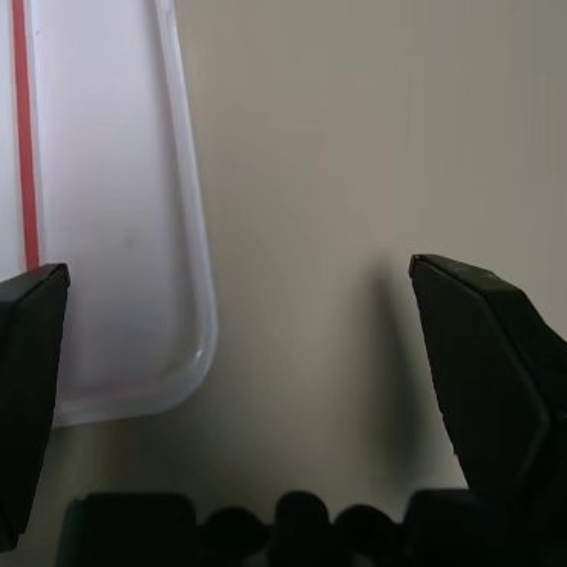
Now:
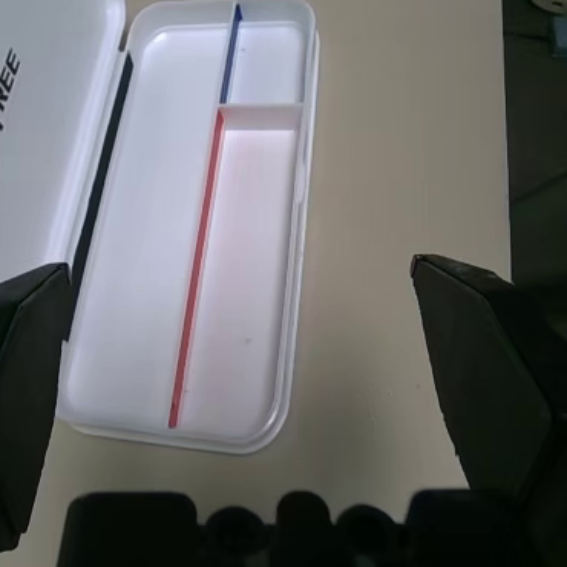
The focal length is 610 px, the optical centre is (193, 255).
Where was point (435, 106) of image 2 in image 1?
out of view
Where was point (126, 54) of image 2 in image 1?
out of view
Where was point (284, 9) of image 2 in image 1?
out of view
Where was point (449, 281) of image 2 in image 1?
on the gripper
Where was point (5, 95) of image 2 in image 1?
out of view
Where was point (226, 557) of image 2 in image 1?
on the gripper
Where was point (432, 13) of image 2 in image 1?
out of view
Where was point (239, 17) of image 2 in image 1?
out of view
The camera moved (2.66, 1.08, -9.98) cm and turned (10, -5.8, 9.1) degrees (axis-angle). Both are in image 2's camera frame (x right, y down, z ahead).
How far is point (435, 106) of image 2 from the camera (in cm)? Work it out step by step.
Match in image 1: out of view, so can't triangulate
Depth by eye ≈ 24.7 cm
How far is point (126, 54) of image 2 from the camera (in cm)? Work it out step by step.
Match in image 1: out of view, so can't triangulate
Depth by eye ≈ 27.4 cm
